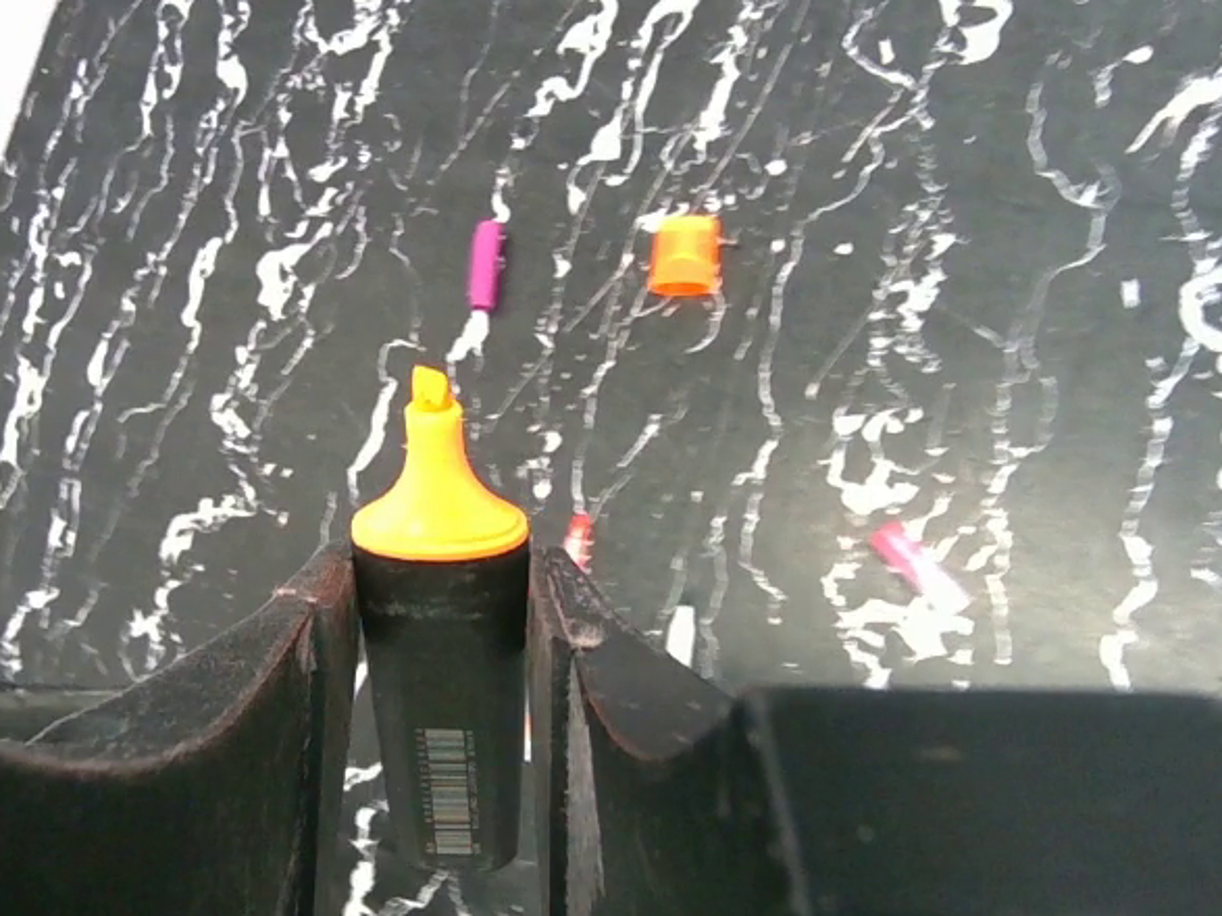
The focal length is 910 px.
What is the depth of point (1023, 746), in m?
0.033
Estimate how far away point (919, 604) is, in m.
0.339
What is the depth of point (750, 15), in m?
0.408
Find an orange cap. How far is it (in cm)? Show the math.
Pixel: (688, 240)
Edge pixels: (685, 215), (685, 296)
Apparent span = 296 - 215 = 81 px
Physical span: about 3.5 cm
Distance from the camera = focal length * physical span / apparent span = 910 * 3.5 / 81 = 39.3 cm
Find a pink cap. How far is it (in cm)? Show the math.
Pixel: (486, 246)
Edge pixels: (482, 309), (487, 222)
Apparent span = sqrt((487 - 482)^2 + (309 - 222)^2) = 87 px
Physical span: about 4.2 cm
Distance from the camera = focal length * physical span / apparent span = 910 * 4.2 / 87 = 43.9 cm
